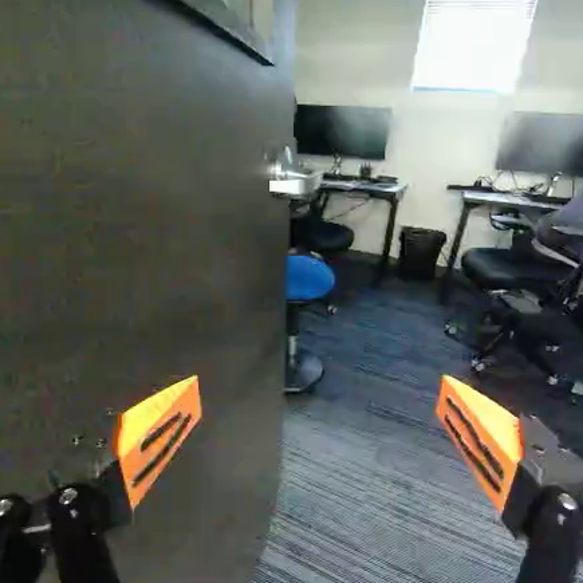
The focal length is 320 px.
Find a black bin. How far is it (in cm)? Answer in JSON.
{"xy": [424, 244], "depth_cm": 264.4}
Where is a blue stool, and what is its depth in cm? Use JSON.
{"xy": [310, 279], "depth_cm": 122.9}
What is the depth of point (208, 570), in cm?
50.9
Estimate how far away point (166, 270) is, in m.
0.285
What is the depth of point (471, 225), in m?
2.642
